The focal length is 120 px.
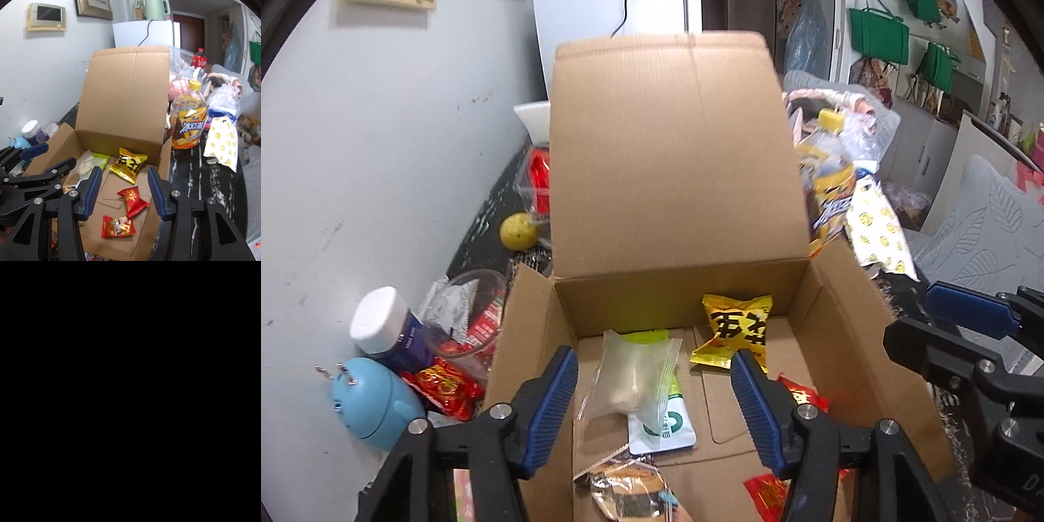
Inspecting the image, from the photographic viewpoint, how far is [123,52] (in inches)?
11.58

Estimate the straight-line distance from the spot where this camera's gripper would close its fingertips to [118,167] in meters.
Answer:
0.178

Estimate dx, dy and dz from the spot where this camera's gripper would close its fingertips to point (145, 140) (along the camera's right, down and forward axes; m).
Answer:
(0.038, -0.023, 0.141)

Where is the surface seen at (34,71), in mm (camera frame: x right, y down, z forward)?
(-376, -245, 338)

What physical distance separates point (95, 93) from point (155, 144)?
19.7 centimetres

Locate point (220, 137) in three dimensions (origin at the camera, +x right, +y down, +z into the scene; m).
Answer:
(0.276, 0.018, 0.309)

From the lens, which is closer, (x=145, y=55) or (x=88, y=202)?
(x=88, y=202)

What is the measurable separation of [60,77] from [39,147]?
1.574 feet

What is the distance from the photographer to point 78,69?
1.984 ft

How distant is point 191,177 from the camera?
0.281m

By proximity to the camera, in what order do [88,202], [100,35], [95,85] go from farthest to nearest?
[100,35], [95,85], [88,202]

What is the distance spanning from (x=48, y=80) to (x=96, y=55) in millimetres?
280

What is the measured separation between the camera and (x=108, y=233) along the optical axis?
180mm

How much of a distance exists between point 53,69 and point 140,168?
1.805 ft

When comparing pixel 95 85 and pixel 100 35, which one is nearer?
pixel 95 85

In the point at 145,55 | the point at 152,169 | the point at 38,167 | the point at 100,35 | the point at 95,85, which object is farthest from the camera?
the point at 100,35

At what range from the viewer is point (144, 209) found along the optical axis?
22.9cm

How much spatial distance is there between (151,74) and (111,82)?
4.06 inches

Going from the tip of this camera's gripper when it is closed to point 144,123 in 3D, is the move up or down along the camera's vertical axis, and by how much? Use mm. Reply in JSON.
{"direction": "up", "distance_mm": 59}

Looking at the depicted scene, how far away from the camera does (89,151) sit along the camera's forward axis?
0.343 meters

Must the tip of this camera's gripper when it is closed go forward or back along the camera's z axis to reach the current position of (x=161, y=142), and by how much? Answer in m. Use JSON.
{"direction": "forward", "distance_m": 0.133}

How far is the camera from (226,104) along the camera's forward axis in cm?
36.9

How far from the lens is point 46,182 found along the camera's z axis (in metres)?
0.101

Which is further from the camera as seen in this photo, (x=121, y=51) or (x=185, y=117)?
(x=121, y=51)

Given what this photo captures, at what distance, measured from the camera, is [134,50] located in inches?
11.26

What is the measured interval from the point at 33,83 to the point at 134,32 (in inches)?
30.52

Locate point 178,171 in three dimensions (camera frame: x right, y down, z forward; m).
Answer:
(0.128, 0.108, 0.300)
